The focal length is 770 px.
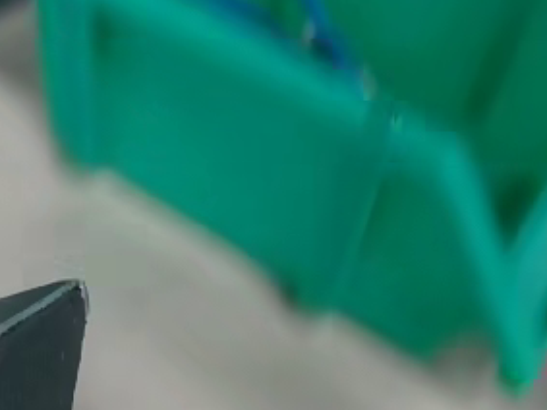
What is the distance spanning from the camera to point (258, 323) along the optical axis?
0.709ft

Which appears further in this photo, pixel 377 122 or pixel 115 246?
pixel 115 246

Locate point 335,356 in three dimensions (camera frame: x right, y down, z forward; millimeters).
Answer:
(17, 42, 210)

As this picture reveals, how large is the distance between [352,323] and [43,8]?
124mm

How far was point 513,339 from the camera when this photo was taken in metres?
0.178

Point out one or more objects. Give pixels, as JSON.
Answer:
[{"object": "bin", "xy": [329, 159]}]

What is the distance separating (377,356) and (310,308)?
2.4cm

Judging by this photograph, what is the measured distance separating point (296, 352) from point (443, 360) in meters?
0.042

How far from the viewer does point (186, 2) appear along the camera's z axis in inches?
7.51

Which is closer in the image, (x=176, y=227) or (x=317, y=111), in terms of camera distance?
(x=317, y=111)

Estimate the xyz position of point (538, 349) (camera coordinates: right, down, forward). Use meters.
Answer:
(0.064, 0.035, 0.182)

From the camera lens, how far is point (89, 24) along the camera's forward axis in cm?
21.0

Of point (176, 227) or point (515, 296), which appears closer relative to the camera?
point (515, 296)

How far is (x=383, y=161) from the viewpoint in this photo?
173 millimetres

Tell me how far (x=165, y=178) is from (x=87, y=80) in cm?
3.7

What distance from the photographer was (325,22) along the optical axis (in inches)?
10.54

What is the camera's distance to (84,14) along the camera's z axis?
0.207 m

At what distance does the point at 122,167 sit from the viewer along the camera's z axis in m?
0.248
